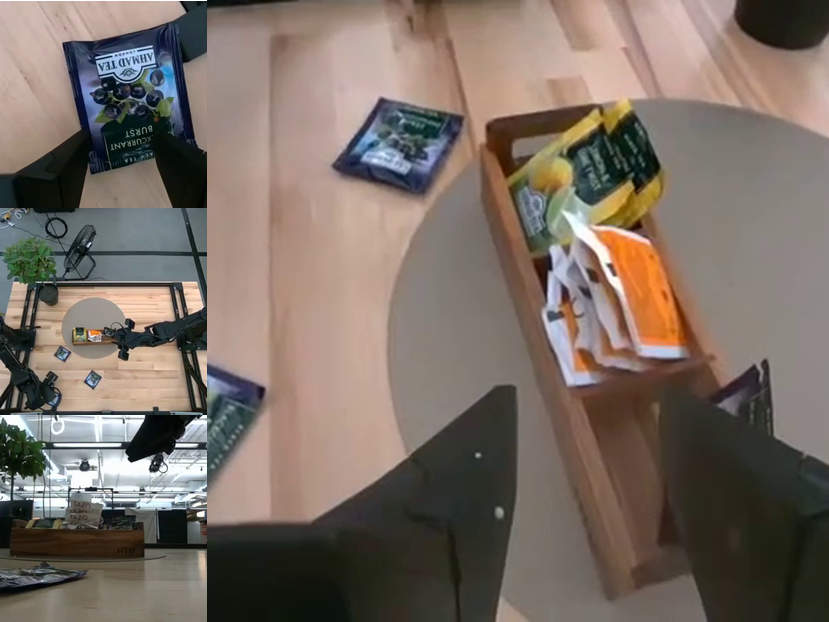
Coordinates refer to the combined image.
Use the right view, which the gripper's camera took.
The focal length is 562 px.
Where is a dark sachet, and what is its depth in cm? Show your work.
Position in the image: (743, 396)
Opposite edges: (737, 378), (773, 427)
Apparent size = √((773 - 737)² + (427 - 378)²) = 61 px
True size ≈ 2.3 cm
Distance = focal length · true size / apparent size = 562 · 2.3 / 61 = 21.2 cm
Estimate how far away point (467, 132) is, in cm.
39.4
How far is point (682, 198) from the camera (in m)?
0.375
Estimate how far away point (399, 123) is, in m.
0.388
